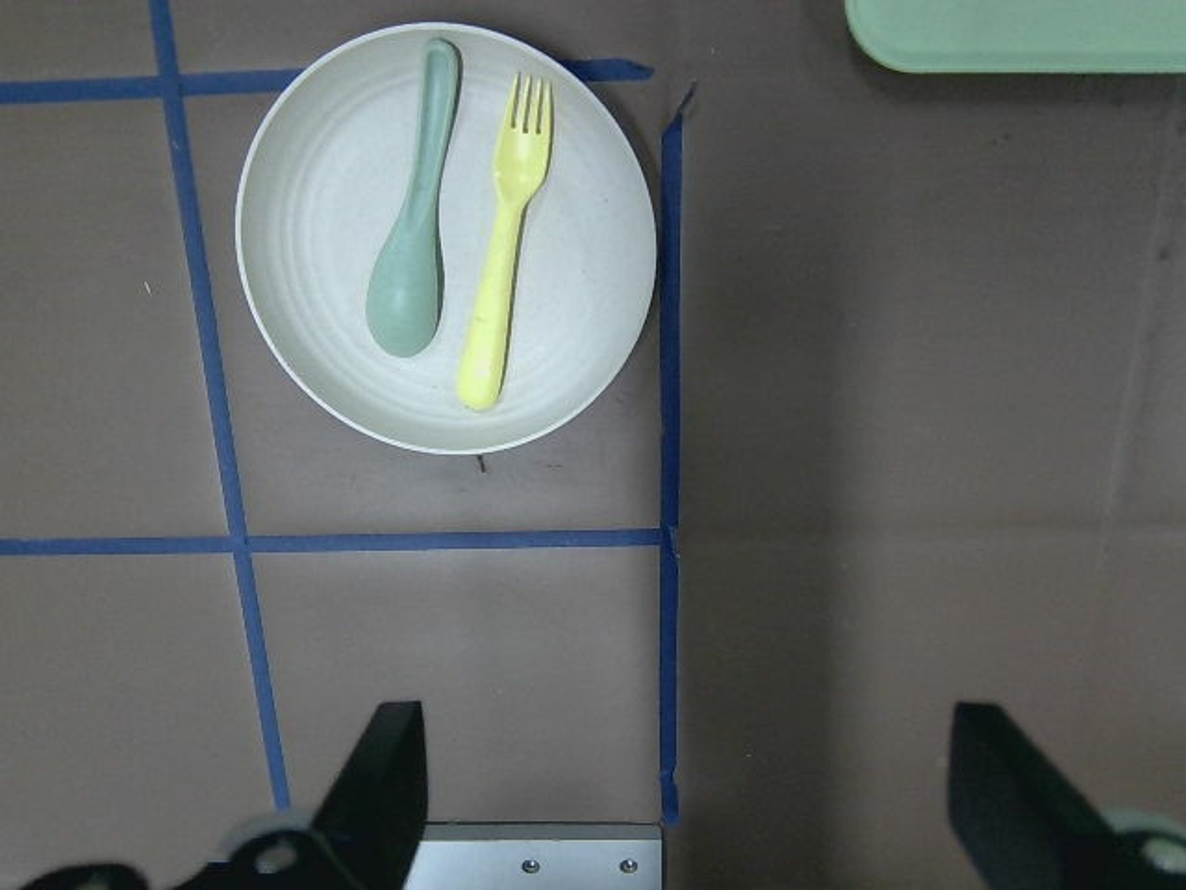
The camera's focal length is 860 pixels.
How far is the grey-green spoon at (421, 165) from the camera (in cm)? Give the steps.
True span ~ 15.5 cm
Edge pixels: (397, 356), (437, 40)
Apparent span = sqrt((437 - 397)**2 + (356 - 40)**2) = 319 px
Depth = focal length * true span / apparent span = 860 * 15.5 / 319 = 41.8 cm
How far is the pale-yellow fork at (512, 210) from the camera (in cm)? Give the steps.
True span ~ 16.8 cm
Edge pixels: (479, 411), (535, 76)
Apparent span = sqrt((535 - 479)**2 + (411 - 76)**2) = 340 px
Depth = focal length * true span / apparent span = 860 * 16.8 / 340 = 42.5 cm
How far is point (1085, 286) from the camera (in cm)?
43.7
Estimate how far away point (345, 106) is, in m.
0.418
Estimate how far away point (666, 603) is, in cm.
49.1
